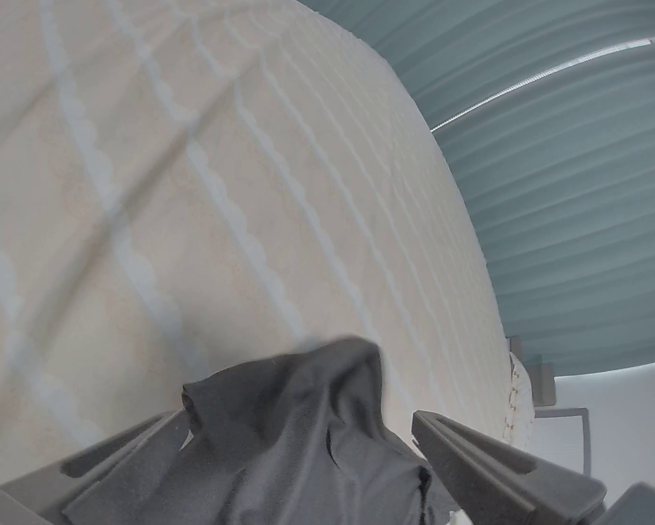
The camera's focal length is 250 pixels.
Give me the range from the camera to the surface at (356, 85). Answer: 0.458 m
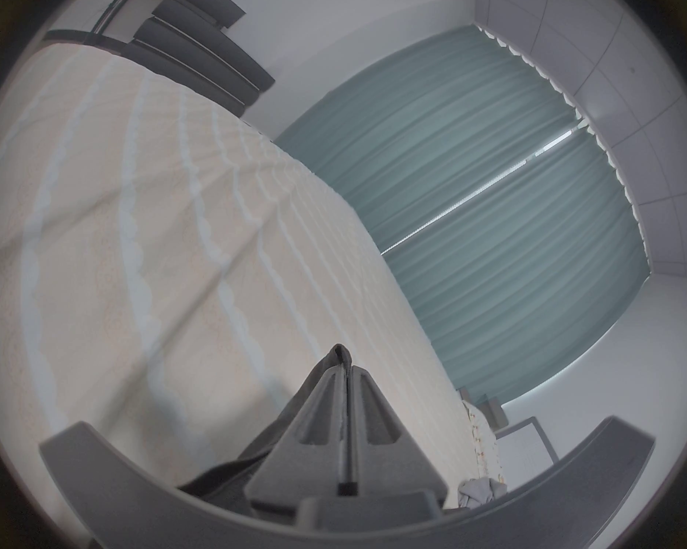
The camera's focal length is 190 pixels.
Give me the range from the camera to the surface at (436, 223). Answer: 1.275 m
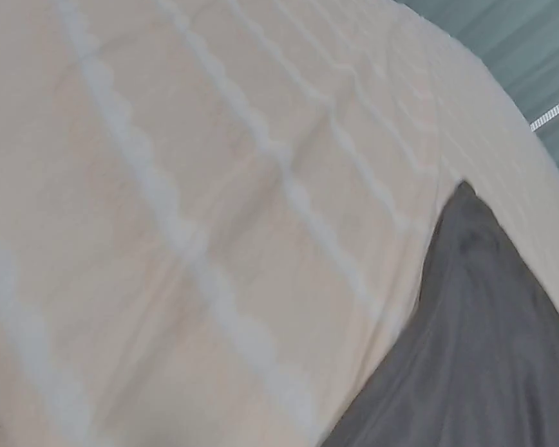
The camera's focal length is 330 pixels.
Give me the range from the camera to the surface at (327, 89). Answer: 0.285 m
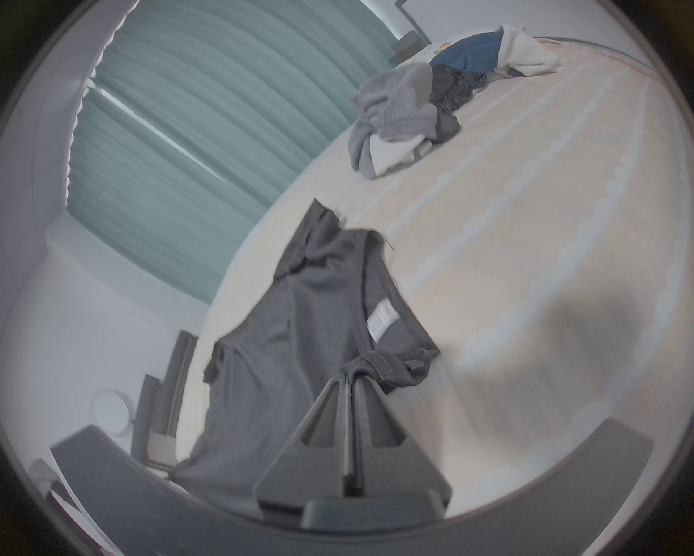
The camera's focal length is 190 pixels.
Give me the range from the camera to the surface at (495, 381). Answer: 0.081 m
